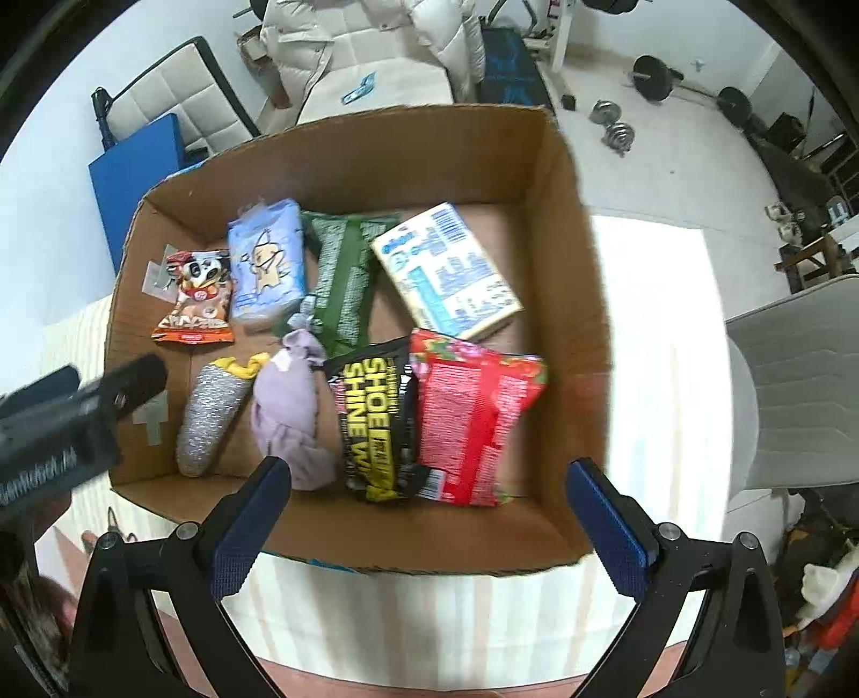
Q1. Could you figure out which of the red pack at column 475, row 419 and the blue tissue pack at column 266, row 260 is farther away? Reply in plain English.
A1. Of the red pack at column 475, row 419 and the blue tissue pack at column 266, row 260, the one sitting further away is the blue tissue pack.

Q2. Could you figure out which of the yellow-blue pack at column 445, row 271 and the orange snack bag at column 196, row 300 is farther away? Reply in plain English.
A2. Of the yellow-blue pack at column 445, row 271 and the orange snack bag at column 196, row 300, the one sitting further away is the orange snack bag.

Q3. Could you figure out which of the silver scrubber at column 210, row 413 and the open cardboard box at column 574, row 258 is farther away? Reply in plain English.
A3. Of the silver scrubber at column 210, row 413 and the open cardboard box at column 574, row 258, the one sitting further away is the silver scrubber.

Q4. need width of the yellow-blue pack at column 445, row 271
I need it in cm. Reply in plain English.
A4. The real-world width of the yellow-blue pack at column 445, row 271 is close to 6.0 centimeters.

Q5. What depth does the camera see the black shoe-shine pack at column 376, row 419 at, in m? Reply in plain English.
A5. The camera is separated from the black shoe-shine pack at column 376, row 419 by 0.200 meters.

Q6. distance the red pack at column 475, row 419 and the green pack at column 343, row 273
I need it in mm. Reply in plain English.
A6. distance from the red pack at column 475, row 419 to the green pack at column 343, row 273 is roughly 126 millimeters

